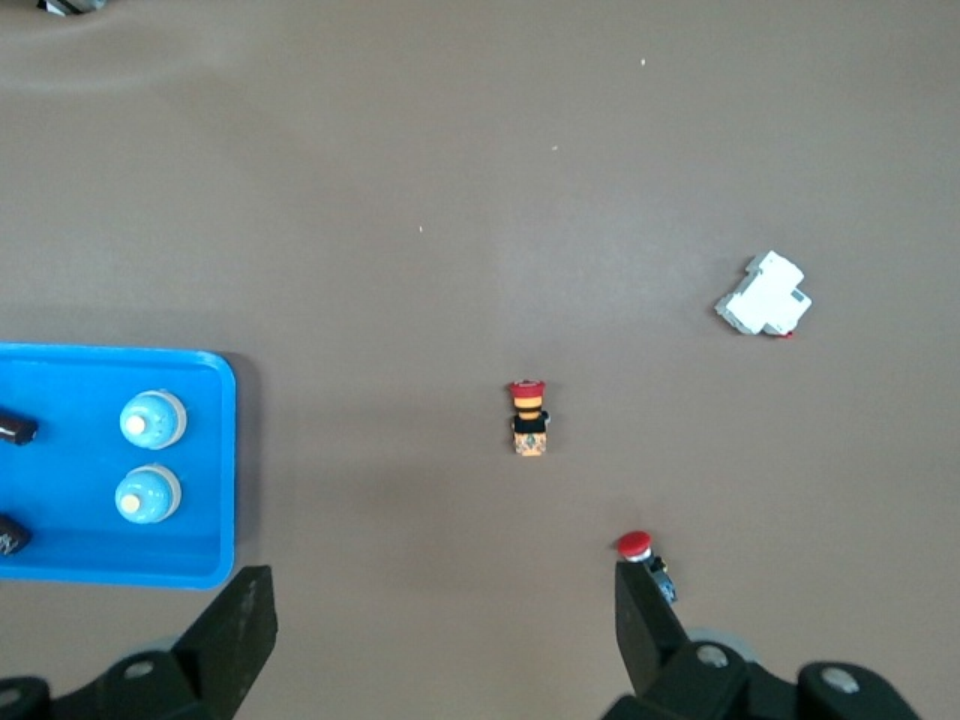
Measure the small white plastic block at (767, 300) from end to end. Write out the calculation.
True size: about 8.4 cm
Edge pixels: (742, 332), (795, 266)
Size in pixels = sqrt((795 - 742)^2 + (332 - 266)^2) = 85 px
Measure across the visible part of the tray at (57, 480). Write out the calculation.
True size: about 26.1 cm
Edge pixels: (114, 583), (118, 349)
Size in pixels = sqrt((118 - 114)^2 + (583 - 349)^2) = 234 px
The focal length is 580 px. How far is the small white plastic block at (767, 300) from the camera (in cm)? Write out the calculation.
Distance = focal length * true size / size in pixels = 580 * 8.4 / 85 = 57.3 cm
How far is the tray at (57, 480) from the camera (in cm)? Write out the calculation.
Distance = focal length * true size / size in pixels = 580 * 26.1 / 234 = 64.7 cm
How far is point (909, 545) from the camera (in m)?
0.633
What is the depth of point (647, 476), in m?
0.638
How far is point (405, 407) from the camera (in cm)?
64.3
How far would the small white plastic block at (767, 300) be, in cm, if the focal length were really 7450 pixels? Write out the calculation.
Distance = focal length * true size / size in pixels = 7450 * 8.4 / 85 = 736.2 cm
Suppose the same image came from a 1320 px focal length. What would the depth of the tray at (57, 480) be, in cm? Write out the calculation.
Distance = focal length * true size / size in pixels = 1320 * 26.1 / 234 = 147.2 cm
